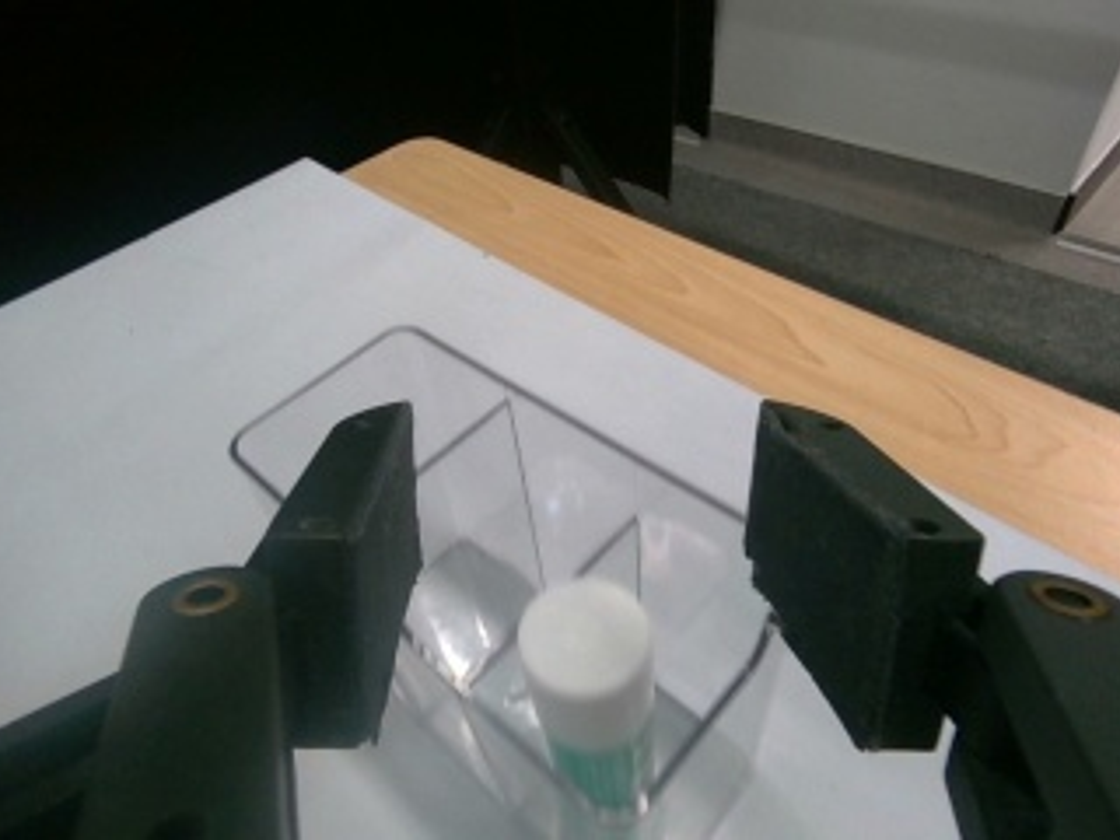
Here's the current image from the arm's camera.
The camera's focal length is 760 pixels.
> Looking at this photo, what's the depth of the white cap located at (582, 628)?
0.144 meters from the camera.
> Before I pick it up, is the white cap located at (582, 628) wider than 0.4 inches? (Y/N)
Y
